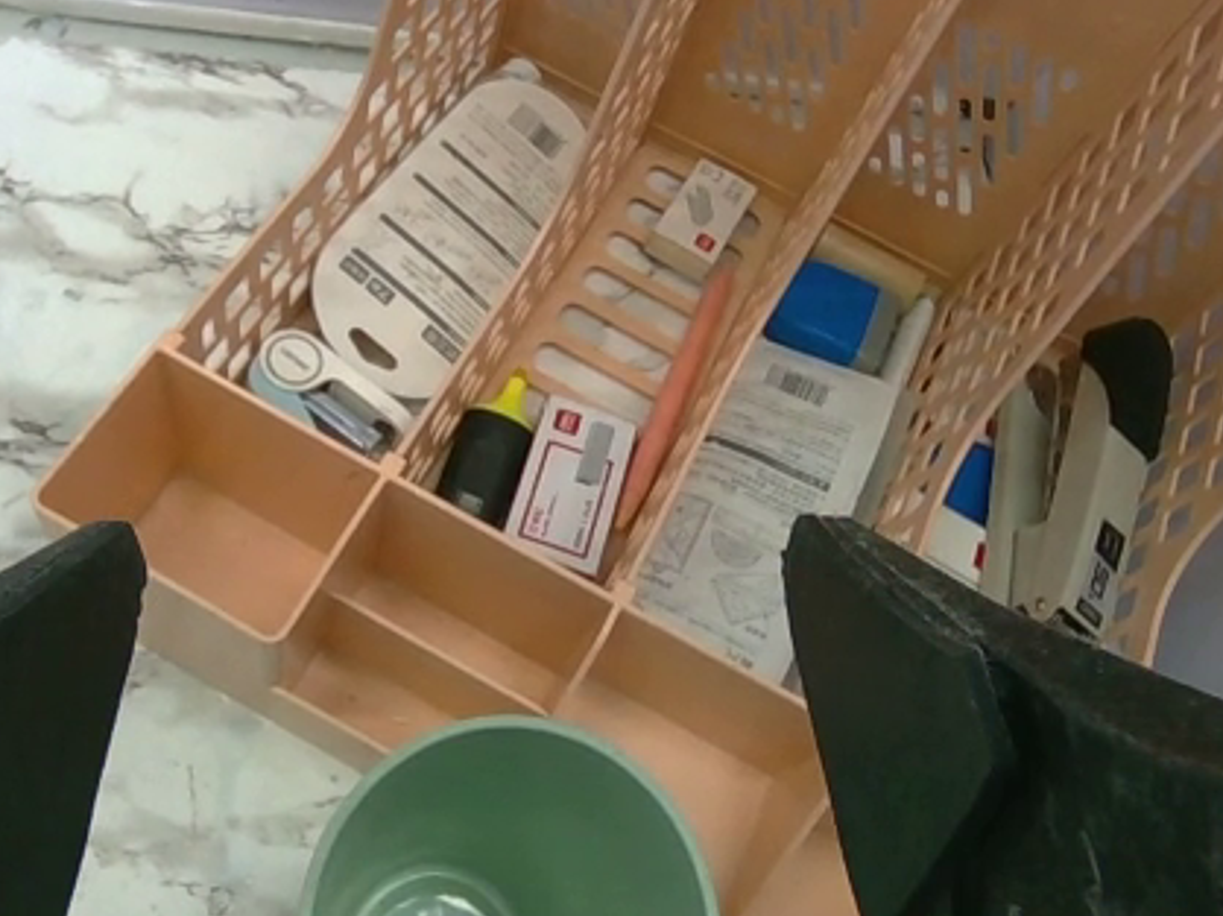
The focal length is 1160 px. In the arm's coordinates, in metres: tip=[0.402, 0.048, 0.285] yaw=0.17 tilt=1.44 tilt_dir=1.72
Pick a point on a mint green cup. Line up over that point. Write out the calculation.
Mint green cup: pixel (504, 902)
Going straight down, the gripper lands at: (385, 764)
Gap right in the image ≈ 0.046 m
Gap up in the image ≈ -0.009 m
Image right, in the arm's axes = (cos(yaw), sin(yaw)) = (cos(0.17), sin(0.17)) = (0.986, 0.169)
Image up, in the arm's axes = (-sin(yaw), cos(yaw)) = (-0.169, 0.986)
Move = gap right × image right + gap up × image up = 0.046 × (0.986, 0.169) + (-0.009) × (-0.169, 0.986) = (0.047, -0.001) m
Target = tip + move = (0.402, 0.048) + (0.047, -0.001) = (0.449, 0.047) m
Distance to move = √(0.047² + (-0.001)²) = 0.047 m
Lined up to begin with (within 0.02 m)? 0.047 ≥ 0.02, so no
